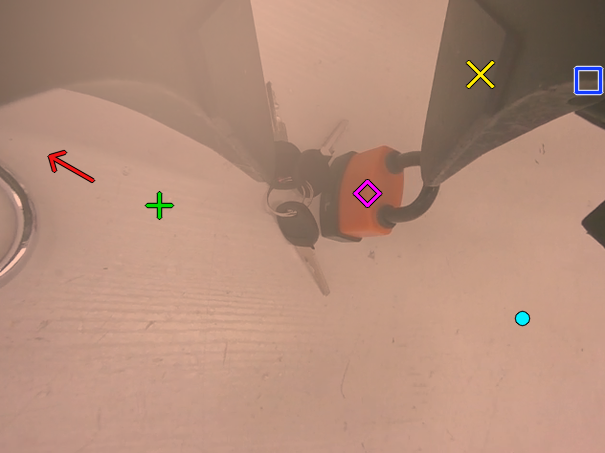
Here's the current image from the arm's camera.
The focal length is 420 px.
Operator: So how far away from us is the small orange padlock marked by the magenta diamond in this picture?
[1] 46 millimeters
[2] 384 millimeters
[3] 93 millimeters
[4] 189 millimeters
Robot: 4
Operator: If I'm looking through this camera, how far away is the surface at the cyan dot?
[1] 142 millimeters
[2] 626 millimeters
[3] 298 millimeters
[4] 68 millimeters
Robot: 3
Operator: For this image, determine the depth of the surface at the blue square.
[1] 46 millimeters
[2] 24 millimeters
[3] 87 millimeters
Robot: 1
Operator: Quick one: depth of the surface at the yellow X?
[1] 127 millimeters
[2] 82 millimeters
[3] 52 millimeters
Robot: 2
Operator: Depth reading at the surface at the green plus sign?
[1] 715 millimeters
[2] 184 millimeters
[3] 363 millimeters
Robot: 2
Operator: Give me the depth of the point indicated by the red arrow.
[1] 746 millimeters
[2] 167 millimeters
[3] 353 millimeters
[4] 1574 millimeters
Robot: 2
